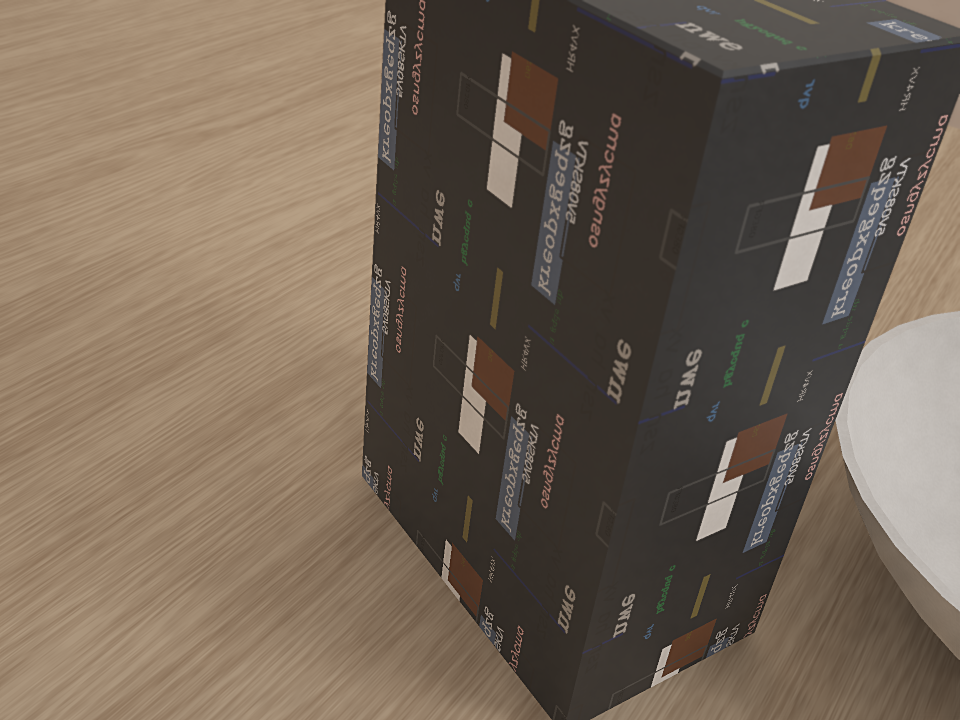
what is distance of the point at (377, 212) to the camera
25.0 cm

Are the camera and the point at (475, 566) separated by more than 63 cm?
no

Find the distance between the point at (598, 188) and the point at (470, 205).
4.3 cm

